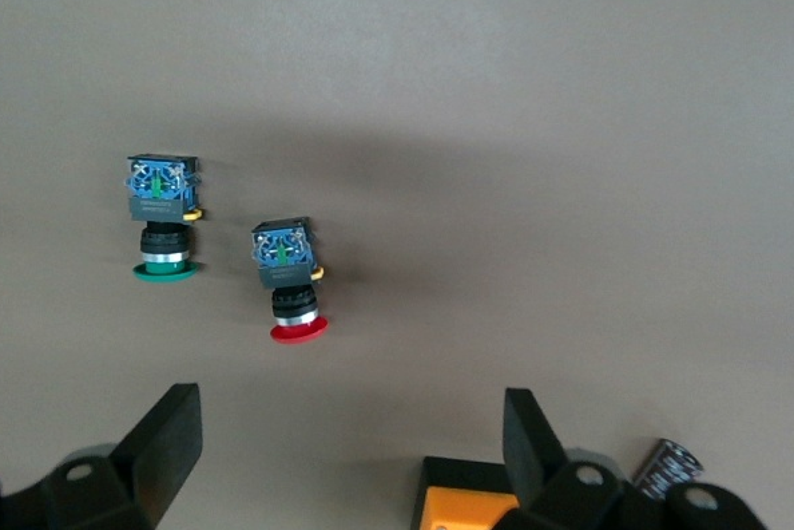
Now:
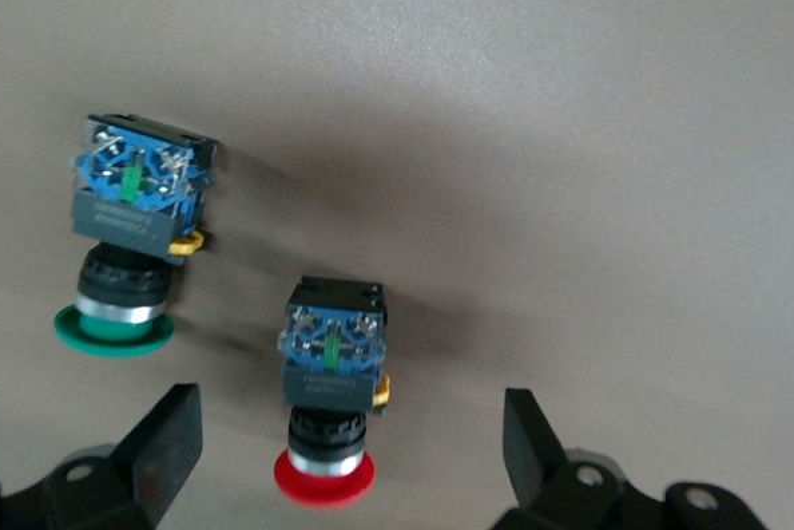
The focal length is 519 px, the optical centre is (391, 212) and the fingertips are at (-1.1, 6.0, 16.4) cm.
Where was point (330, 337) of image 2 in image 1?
[279, 246]
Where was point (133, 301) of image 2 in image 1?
[171, 250]
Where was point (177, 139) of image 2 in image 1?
[174, 159]
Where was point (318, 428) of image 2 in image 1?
[285, 299]
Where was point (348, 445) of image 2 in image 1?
[305, 305]
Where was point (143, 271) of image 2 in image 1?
[173, 233]
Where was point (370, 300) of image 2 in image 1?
[298, 223]
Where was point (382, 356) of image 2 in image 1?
[309, 250]
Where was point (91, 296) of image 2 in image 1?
[148, 251]
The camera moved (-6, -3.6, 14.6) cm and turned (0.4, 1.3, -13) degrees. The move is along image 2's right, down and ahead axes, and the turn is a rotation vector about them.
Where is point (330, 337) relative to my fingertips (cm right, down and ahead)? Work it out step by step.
Match in image 1: (279, 246)
Lens distortion: small
Corrected for the turn = (279, 246) rotated by (-0.4, -1.3, 13) degrees = (261, 222)
Shift in y = 222 − 337 = -115 px
Pixels from centre = 222 − 212 = 10 px
Depth = (focal length × move down − pixels from centre × move ahead) ÷ shift = (519 × (-3.6) − 10 × 14.6) ÷ (-115) = (-1868.4 − 146) ÷ (-115) = -2014.4 ÷ (-115) = 17.5 cm
Right of the camera = (x − centre x) × depth ÷ focal length = (330 − 391) × 17.5 ÷ 519 = -2.1 cm
Down from the camera = (y − centre y) × depth ÷ focal length = (337 − 212) × 17.5 ÷ 519 = 4.2 cm
Offset = (right, down, depth) − fingertips = (-2.1, 4.2, 17.5) − (-1.1, 6.0, 16.4) = (-1.0, -1.8, 1.1) cm
Between the fingers? maybe
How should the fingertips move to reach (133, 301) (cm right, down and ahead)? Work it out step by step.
Match in image 1: (171, 250)
Lens distortion: small
Corrected for the turn = (171, 250) rotated by (-0.4, -1.3, 13) degrees = (154, 202)
Shift in y = 202 − 301 = -99 px
Pixels from centre = 202 − 212 = -10 px
Depth = (focal length × move down − pixels from centre × move ahead) ÷ shift = (519 × (-3.6) − (-10) × 14.6) ÷ (-99) = (-1868.4 − (-146)) ÷ (-99) = -1722.4 ÷ (-99) = 17.4 cm
Right of the camera = (x − centre x) × depth ÷ focal length = (133 − 391) × 17.4 ÷ 519 = -8.6 cm
Down from the camera = (y − centre y) × depth ÷ focal length = (301 − 212) × 17.4 ÷ 519 = 3.0 cm
Offset = (right, down, depth) − fingertips = (-8.6, 3.0, 17.4) − (-1.1, 6.0, 16.4) = (-7.5, -3.0, 1.0) cm
Between the fingers? no
